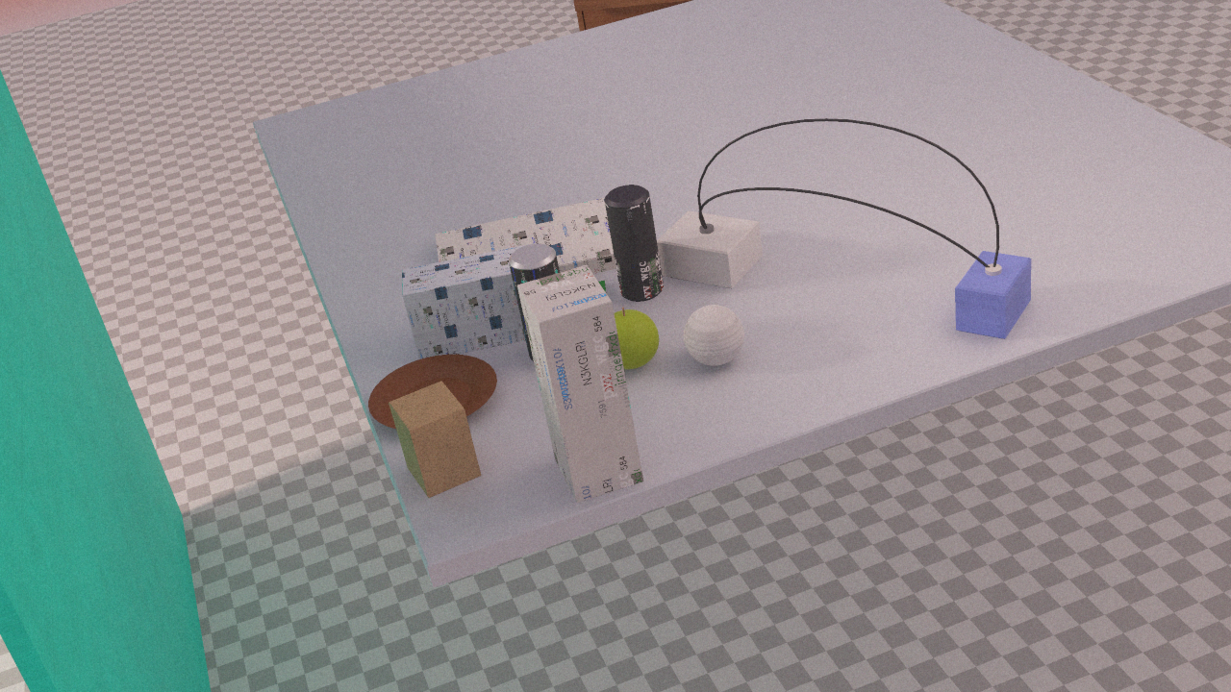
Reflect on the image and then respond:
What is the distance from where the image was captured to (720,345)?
1.53m

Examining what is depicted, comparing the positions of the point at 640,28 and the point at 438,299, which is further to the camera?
the point at 640,28

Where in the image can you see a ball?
(714, 334)

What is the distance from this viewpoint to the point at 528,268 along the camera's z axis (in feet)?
5.07

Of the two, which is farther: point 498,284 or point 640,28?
point 640,28

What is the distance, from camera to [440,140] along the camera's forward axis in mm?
2199

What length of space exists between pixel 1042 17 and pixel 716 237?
2759 mm

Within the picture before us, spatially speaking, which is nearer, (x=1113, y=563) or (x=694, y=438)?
(x=694, y=438)

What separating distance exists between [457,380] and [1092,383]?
1.46 m

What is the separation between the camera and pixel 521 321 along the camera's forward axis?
5.267 feet

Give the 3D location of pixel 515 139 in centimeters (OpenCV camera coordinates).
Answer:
(-15.1, -31.3, 216.0)

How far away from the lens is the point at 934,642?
7.042ft

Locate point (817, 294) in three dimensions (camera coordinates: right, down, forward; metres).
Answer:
(0.236, -0.060, 1.660)

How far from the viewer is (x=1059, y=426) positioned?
253.2 cm

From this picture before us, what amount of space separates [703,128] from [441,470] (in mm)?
850

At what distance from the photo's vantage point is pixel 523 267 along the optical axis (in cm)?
154.7

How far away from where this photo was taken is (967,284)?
5.000ft

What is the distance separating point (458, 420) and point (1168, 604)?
126.2 centimetres
